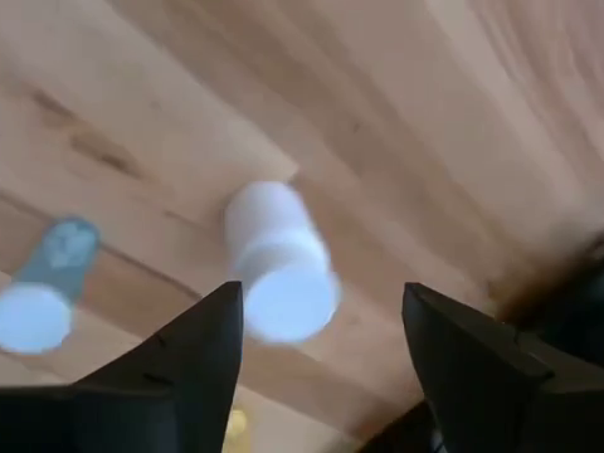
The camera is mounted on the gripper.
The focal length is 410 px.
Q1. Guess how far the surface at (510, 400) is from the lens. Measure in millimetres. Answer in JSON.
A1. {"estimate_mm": 64}

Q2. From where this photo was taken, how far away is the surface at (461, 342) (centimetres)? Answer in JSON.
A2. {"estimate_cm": 7.7}

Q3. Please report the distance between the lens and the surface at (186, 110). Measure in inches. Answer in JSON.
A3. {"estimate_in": 6.8}

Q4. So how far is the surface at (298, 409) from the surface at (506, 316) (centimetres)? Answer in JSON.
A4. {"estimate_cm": 15.5}

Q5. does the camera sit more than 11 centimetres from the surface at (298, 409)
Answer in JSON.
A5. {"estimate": true}

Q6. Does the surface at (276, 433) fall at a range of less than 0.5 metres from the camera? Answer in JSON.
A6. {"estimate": true}

